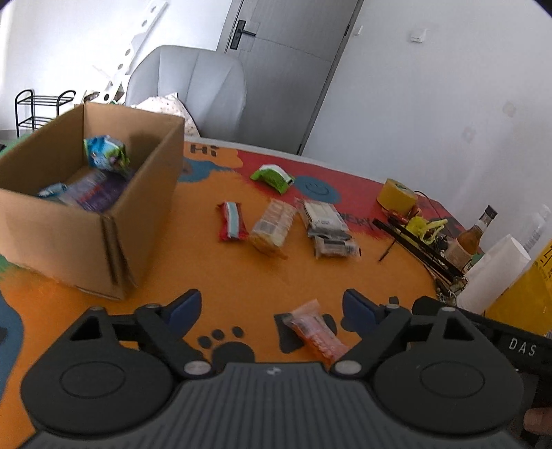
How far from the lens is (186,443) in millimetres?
33

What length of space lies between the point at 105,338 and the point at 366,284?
308 mm

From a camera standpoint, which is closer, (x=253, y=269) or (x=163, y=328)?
(x=163, y=328)

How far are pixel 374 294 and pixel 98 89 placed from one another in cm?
201.6

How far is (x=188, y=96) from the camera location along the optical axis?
2.995 ft

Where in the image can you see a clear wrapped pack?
(326,225)

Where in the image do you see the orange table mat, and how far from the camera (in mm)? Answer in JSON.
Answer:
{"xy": [242, 276], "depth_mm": 265}

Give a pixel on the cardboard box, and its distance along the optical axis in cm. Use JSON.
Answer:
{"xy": [138, 214], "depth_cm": 17.8}

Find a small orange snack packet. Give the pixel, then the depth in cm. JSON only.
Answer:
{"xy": [316, 333], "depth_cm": 21.6}

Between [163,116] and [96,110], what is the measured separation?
0.103m

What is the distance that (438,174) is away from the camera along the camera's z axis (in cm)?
82.0

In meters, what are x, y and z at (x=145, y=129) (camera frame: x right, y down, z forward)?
(-0.165, -0.132, 0.284)

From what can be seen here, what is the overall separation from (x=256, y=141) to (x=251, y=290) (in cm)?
196.6

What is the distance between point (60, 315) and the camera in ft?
0.521

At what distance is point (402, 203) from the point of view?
0.486 metres

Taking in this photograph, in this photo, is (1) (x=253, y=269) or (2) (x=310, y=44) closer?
(1) (x=253, y=269)

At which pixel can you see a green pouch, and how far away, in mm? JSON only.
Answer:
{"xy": [273, 178], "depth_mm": 412}

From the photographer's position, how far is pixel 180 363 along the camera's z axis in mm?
60

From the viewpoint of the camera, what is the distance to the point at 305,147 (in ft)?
6.836

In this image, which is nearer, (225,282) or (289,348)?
(289,348)

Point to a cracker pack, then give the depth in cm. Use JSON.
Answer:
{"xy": [273, 226], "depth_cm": 30.4}

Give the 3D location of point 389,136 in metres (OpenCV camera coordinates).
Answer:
(0.577, -0.468, 1.115)

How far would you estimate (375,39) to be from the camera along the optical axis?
119.1 cm
